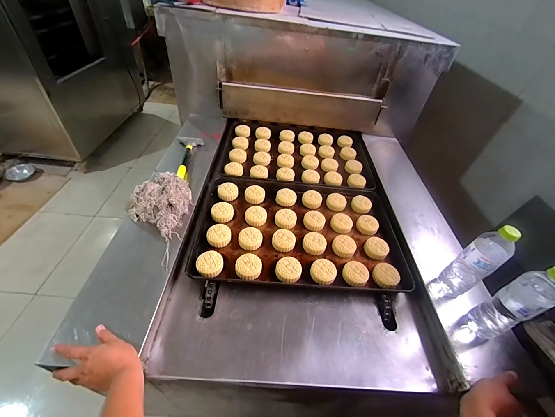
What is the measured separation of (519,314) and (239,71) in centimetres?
112.5

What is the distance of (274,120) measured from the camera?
113.5 centimetres

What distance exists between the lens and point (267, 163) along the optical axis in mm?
999

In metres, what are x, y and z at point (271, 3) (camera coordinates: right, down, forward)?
(-0.023, -0.752, 0.916)

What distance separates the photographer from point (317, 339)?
586 mm

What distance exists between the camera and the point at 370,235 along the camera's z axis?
0.813 metres

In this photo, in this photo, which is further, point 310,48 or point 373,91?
point 373,91

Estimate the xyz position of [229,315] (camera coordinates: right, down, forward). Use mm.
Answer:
(-115, 254, 595)

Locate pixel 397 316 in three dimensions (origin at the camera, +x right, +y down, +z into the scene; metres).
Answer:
(0.312, 0.278, 0.646)

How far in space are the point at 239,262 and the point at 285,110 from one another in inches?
29.49

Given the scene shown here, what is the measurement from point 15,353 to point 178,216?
1272 millimetres

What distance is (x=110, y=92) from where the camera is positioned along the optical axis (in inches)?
89.99

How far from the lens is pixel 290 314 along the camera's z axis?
2.022 feet

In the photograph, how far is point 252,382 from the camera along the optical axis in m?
0.511

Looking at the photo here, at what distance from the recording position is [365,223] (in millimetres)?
805

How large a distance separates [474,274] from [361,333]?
0.300 metres

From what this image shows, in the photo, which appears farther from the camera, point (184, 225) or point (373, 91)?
point (373, 91)

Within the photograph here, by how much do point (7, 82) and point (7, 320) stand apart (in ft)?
4.788

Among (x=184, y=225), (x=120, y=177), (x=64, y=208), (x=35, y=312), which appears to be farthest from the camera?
(x=120, y=177)

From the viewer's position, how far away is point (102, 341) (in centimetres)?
47.2

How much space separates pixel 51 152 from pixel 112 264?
2.101 m

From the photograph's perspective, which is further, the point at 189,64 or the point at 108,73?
the point at 108,73

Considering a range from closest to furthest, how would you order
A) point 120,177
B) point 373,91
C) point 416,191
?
1. point 416,191
2. point 373,91
3. point 120,177
